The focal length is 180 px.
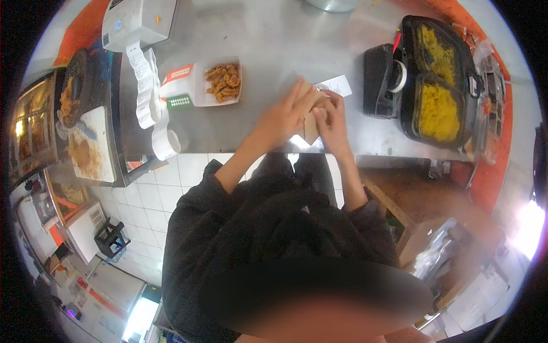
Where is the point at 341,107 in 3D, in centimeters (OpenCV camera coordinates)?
(13.5, -12.8, 34.5)

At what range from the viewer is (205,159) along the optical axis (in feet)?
4.412

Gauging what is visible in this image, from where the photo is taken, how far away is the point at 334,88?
400mm

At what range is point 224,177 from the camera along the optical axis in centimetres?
34.1

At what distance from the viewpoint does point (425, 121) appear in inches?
15.04

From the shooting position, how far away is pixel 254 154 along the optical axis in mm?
343

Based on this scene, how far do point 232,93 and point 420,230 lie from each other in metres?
1.020

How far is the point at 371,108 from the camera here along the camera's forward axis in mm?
388

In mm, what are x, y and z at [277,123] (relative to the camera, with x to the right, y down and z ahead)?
(-2, -85, 338)

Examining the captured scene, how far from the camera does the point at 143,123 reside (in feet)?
1.216

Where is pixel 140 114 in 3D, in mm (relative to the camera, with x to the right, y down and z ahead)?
(-380, -145, 359)

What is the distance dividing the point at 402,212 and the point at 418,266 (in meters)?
0.446

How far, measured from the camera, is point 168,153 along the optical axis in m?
0.407

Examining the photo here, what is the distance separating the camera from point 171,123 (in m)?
0.450
